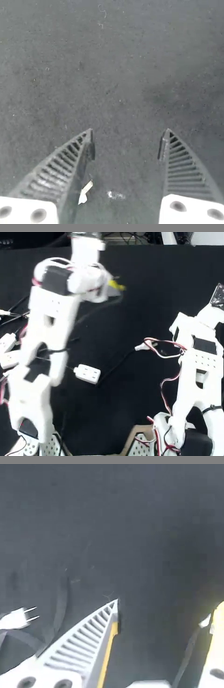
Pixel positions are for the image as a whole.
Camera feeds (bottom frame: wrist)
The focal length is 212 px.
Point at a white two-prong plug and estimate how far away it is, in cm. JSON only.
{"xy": [16, 618], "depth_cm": 28.2}
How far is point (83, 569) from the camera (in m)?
0.305
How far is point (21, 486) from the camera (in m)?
0.320
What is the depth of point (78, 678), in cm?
6.9
